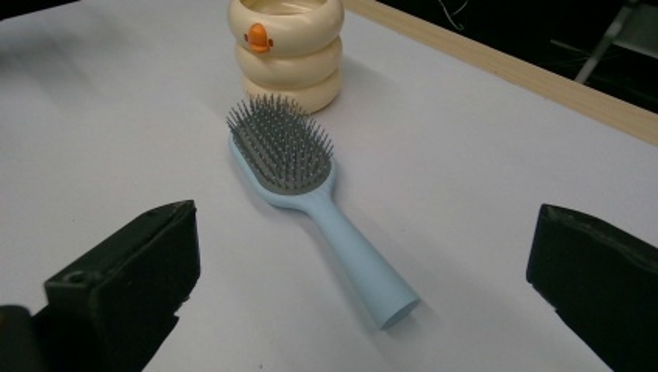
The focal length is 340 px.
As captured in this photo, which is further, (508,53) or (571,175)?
(508,53)

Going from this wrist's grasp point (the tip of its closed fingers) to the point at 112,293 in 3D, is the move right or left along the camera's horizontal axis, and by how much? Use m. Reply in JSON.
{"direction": "left", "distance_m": 0.046}

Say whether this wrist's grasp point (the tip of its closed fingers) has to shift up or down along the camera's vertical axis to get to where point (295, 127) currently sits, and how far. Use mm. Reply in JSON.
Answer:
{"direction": "up", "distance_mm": 57}

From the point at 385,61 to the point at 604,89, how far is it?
62.57 inches

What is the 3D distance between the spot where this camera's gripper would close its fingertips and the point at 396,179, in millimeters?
182

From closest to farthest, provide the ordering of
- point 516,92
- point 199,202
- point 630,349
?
point 630,349 → point 199,202 → point 516,92

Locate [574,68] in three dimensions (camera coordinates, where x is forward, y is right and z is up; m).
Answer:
(1.506, 1.109, 0.527)

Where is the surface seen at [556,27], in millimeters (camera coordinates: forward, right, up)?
(1188, 809, 565)

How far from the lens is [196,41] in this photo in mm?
436

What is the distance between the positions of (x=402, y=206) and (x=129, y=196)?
0.224m

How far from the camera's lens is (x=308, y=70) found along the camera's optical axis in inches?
11.80

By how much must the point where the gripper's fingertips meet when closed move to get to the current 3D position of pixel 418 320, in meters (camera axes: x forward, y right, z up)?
(0.100, 0.048, -0.079)

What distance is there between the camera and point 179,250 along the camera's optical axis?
0.248ft

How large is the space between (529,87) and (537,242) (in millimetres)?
401

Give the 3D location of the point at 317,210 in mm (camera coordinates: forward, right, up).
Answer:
(248, -8, -18)

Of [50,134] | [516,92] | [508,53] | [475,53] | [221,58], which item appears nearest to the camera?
[50,134]

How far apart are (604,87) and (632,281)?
1889mm

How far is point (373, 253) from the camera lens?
0.726ft

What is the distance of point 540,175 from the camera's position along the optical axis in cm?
29.0

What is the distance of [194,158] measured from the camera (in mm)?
303

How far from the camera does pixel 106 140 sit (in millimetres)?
319

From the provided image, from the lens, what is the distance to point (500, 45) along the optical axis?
1488mm

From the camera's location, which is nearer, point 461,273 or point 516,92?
point 461,273

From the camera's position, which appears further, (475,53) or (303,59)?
(475,53)

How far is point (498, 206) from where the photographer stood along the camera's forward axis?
268 mm

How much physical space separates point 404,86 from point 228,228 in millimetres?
244

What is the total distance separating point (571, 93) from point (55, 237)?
539 mm
